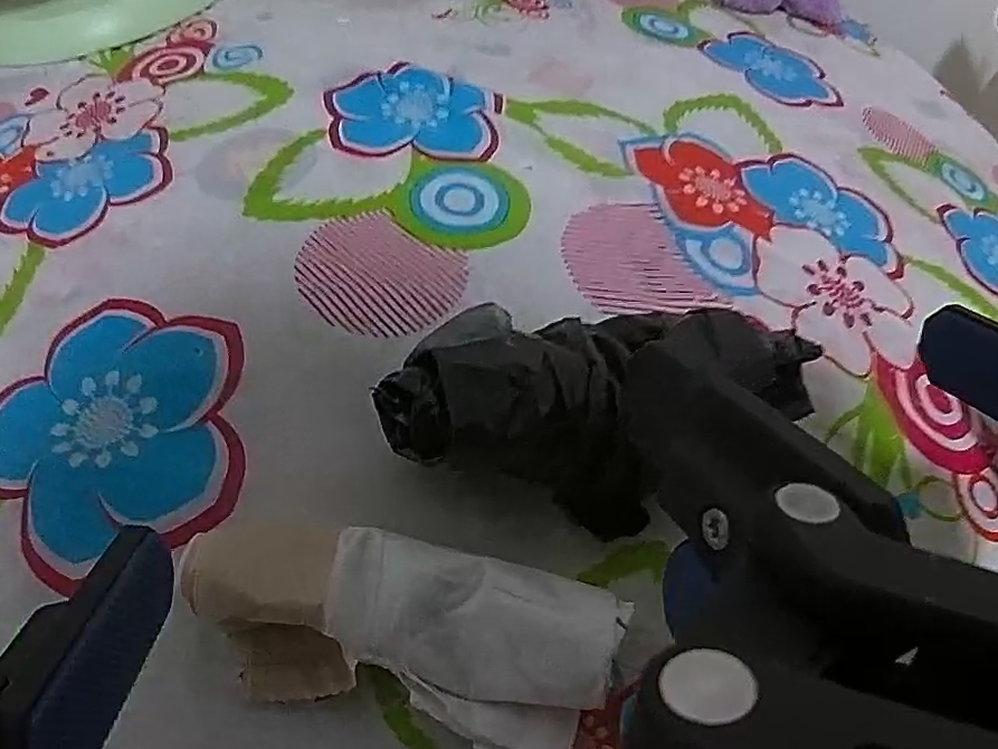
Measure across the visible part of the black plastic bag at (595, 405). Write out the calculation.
True size ≈ 5.0 cm
Opposite edges: (593, 533), (597, 323)
Apparent size = sqrt((597 - 593)^2 + (533 - 323)^2) = 210 px
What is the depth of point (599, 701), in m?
0.118
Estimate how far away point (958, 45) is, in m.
0.568
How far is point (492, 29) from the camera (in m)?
0.334
